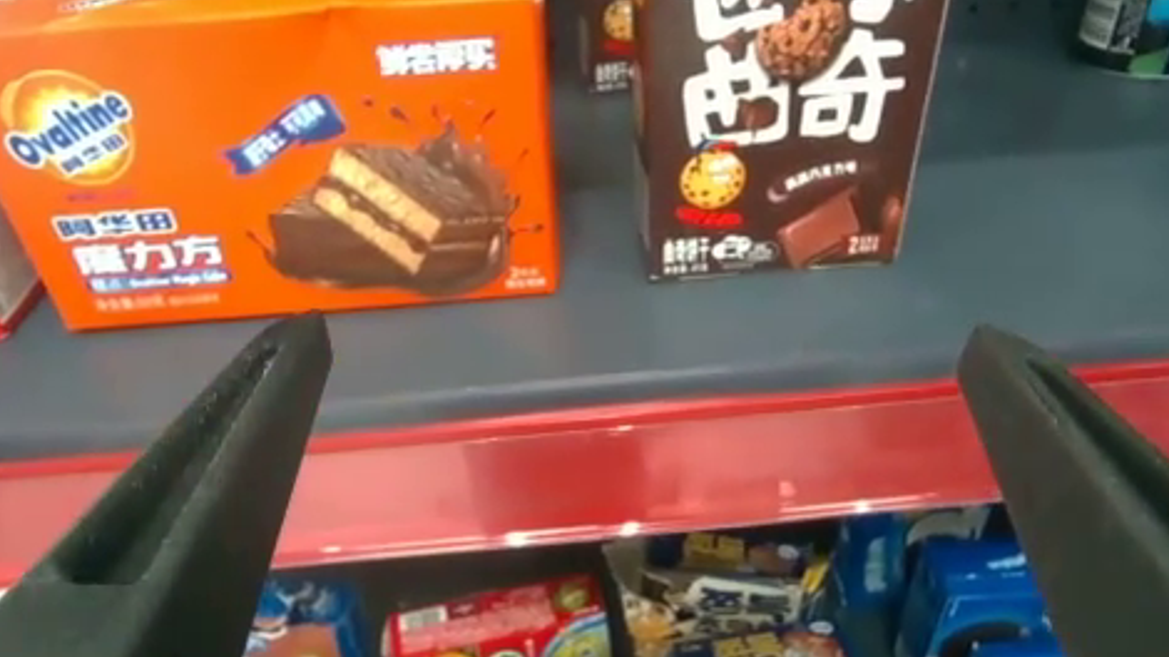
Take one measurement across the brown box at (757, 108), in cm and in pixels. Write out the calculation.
Actual size: about 9.5 cm
Edges: (637, 108), (926, 108)
Size in the image = 926 - 637 = 289 px
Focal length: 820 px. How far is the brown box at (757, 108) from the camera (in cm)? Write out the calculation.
Depth = focal length * actual size / size in the image = 820 * 9.5 / 289 = 27.0 cm
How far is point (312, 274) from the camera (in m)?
0.27
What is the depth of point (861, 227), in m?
0.29
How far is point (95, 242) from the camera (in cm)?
25.9
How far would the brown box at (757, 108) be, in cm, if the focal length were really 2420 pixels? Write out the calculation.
Depth = focal length * actual size / size in the image = 2420 * 9.5 / 289 = 79.6 cm
